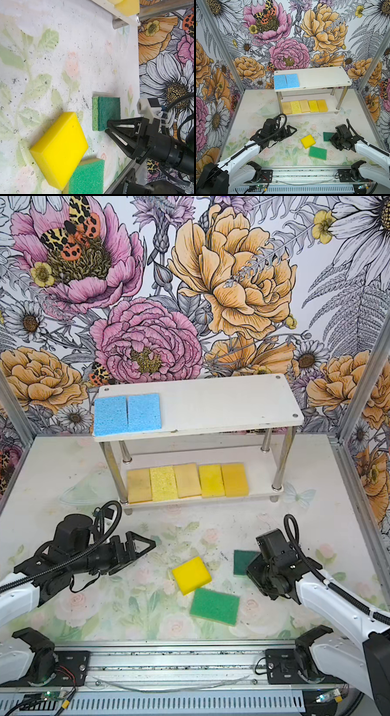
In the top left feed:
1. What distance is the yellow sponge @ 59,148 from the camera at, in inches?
8.7 in.
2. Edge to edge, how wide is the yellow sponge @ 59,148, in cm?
8.6 cm.
